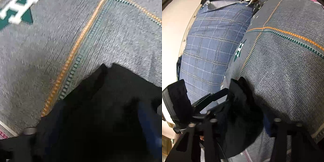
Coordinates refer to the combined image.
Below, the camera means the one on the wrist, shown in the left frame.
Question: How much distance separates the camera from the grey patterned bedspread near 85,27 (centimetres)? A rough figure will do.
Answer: 17cm

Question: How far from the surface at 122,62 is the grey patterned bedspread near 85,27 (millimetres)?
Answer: 64mm

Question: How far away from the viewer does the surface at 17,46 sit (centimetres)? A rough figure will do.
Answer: 17cm

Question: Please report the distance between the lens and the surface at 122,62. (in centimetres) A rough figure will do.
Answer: 16cm

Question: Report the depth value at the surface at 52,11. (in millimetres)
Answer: 186mm

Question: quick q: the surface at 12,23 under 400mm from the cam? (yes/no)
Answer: yes

